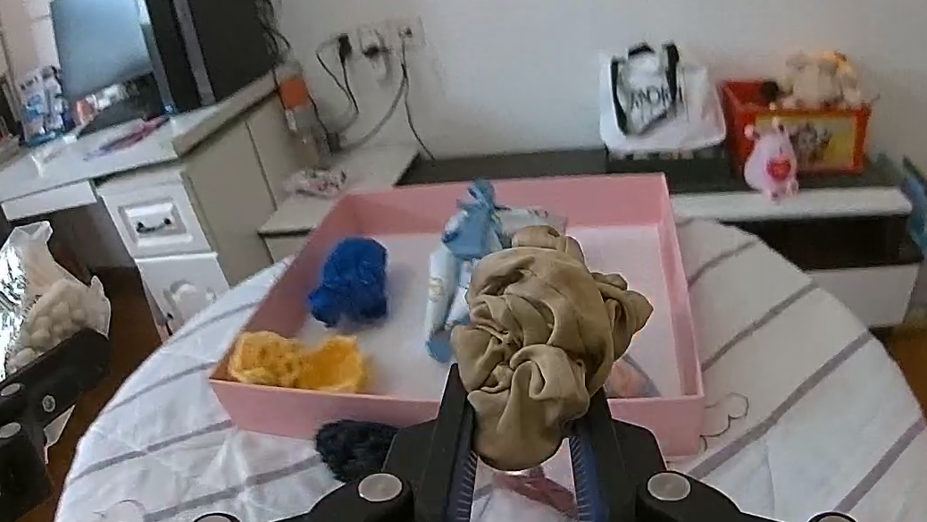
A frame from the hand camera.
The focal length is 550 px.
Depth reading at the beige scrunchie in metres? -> 0.107
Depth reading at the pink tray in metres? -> 0.278
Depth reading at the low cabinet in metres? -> 1.111
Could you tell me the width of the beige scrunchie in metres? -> 0.030
